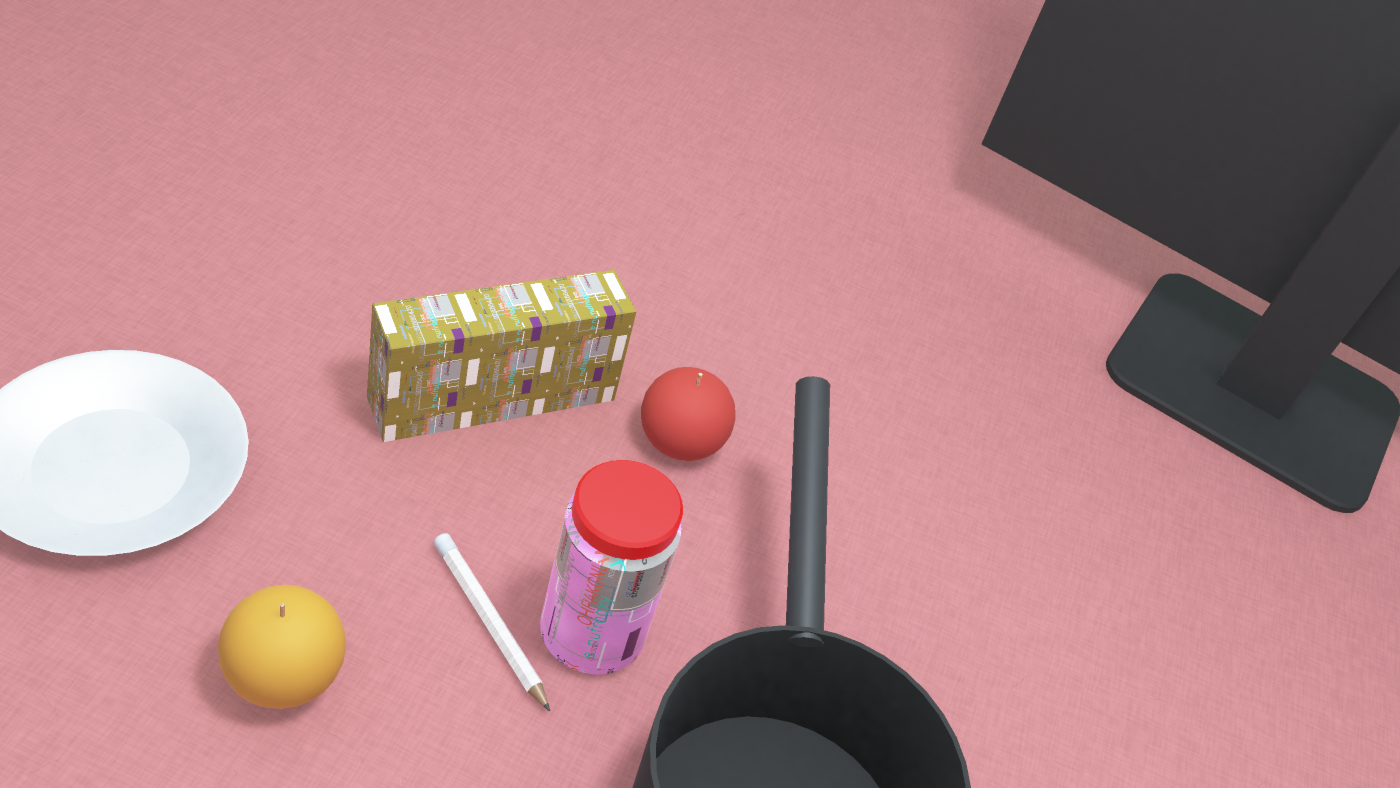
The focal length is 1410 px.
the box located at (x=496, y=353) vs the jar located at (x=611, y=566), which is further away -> box
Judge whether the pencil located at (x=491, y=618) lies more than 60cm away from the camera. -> Yes.
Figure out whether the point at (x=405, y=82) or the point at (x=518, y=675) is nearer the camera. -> point at (x=518, y=675)
